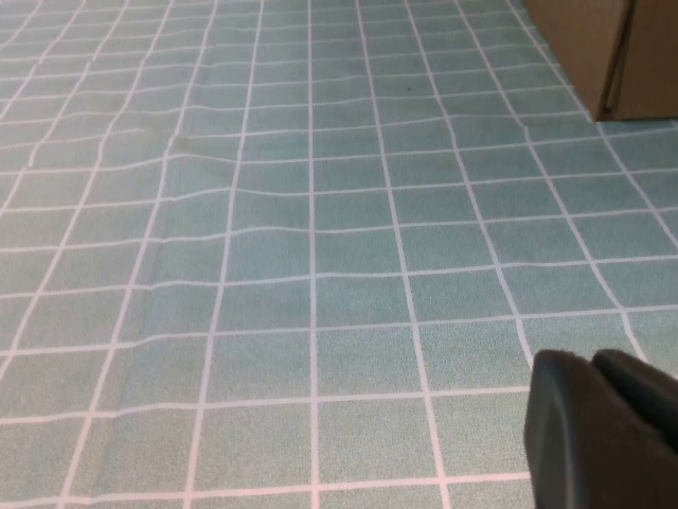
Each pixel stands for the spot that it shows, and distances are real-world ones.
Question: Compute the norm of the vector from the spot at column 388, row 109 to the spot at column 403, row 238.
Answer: 156 mm

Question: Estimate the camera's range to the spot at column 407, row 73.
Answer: 524 mm

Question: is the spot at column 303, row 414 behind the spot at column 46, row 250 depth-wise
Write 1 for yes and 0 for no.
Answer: 0

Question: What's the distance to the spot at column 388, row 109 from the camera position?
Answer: 479 mm

